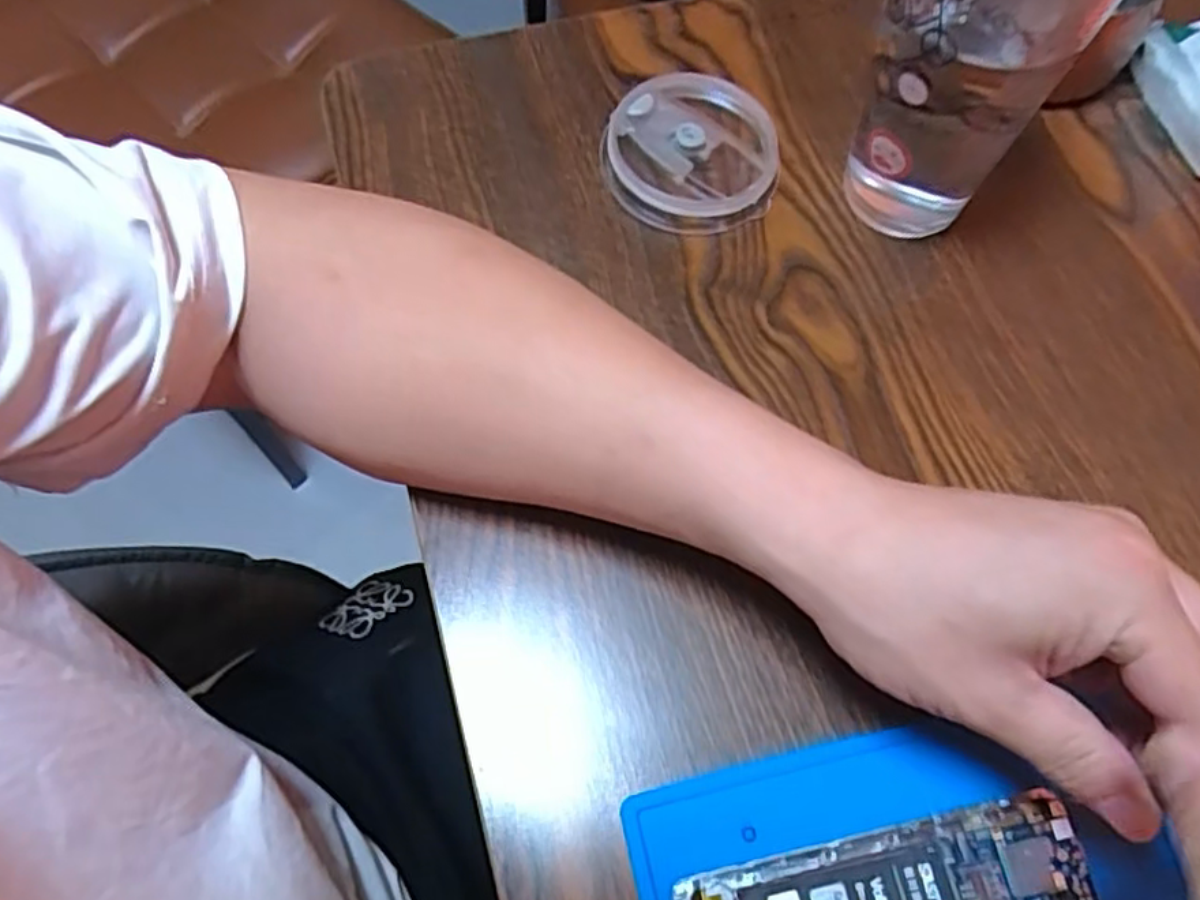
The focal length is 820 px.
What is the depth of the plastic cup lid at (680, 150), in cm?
39.1
